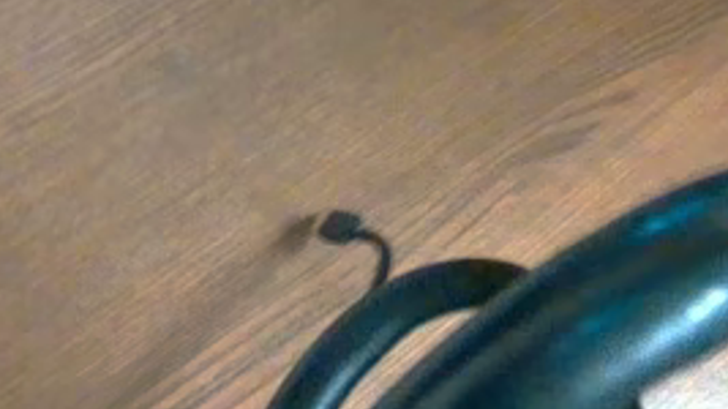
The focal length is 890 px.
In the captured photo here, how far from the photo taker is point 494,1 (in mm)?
523

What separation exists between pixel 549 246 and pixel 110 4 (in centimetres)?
25.3

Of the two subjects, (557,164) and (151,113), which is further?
(557,164)

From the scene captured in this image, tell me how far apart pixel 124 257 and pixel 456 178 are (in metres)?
0.17

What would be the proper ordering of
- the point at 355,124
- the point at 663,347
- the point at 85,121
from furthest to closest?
1. the point at 355,124
2. the point at 85,121
3. the point at 663,347

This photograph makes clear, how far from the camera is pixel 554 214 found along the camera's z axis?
1.511 feet

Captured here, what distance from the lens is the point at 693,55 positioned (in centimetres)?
54.1

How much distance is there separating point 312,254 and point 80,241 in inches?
4.19

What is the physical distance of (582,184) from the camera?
0.47 m

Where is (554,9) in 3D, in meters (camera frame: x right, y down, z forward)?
(0.105, -0.108, 0.531)

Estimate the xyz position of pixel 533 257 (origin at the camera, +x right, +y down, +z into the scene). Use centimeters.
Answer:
(8.1, 2.7, 44.5)

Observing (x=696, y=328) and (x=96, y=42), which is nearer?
(x=696, y=328)

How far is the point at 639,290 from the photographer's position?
2.50 inches

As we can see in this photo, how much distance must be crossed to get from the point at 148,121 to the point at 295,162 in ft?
0.24

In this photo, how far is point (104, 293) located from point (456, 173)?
186mm

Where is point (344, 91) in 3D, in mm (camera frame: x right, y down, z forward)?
(-11, -57, 466)

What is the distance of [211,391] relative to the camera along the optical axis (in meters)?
0.37

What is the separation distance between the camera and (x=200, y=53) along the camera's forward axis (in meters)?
0.45

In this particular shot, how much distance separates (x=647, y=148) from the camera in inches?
19.60

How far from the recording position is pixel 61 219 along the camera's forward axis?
39.0 cm

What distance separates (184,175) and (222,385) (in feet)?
0.34

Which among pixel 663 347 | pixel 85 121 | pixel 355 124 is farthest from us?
pixel 355 124

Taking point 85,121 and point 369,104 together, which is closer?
point 85,121
